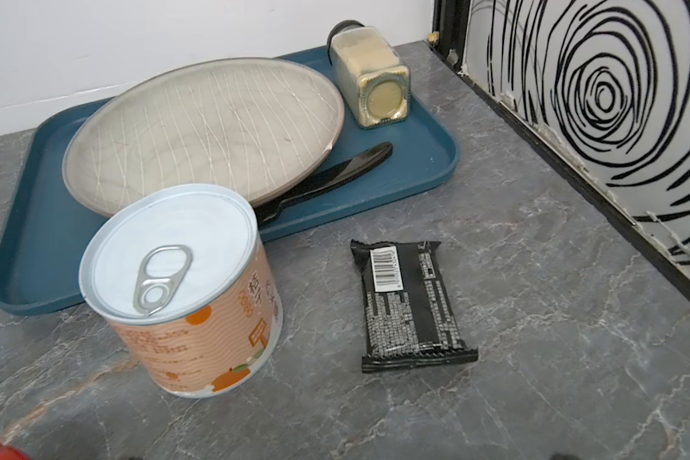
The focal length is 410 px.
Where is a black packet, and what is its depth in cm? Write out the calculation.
Location: (408, 307)
Edge pixels: (408, 242), (420, 366)
Span in the image = √((420 - 408)² + (366 - 242)²) = 125 px
True span ≈ 6.5 cm
Distance = focal length × true span / span in the image = 410 × 6.5 / 125 = 21.3 cm
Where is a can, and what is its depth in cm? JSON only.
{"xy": [188, 297], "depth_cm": 16.2}
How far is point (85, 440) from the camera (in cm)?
18.9
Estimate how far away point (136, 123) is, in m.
0.334
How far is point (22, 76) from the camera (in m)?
0.392
